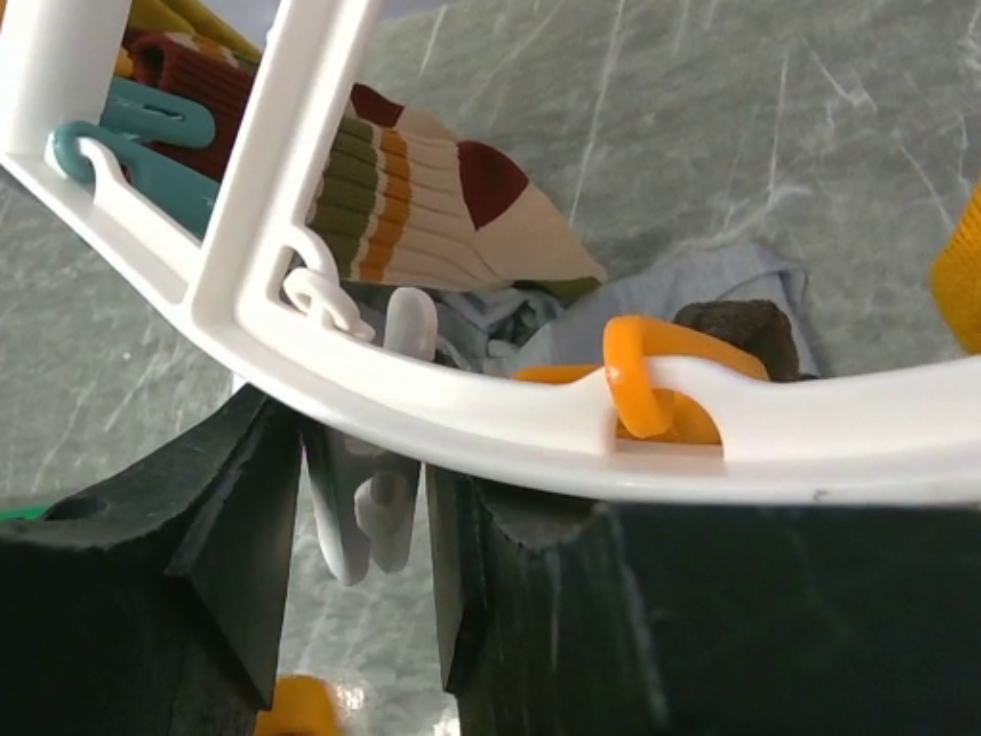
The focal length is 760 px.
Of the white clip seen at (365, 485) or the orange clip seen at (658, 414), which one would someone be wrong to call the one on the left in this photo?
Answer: the orange clip
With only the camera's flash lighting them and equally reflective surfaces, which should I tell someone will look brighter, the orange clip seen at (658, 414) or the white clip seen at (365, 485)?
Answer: the orange clip
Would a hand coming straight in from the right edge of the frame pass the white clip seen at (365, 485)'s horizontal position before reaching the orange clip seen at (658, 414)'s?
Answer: no
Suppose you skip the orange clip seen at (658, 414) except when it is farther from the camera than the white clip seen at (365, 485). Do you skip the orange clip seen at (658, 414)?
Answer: yes
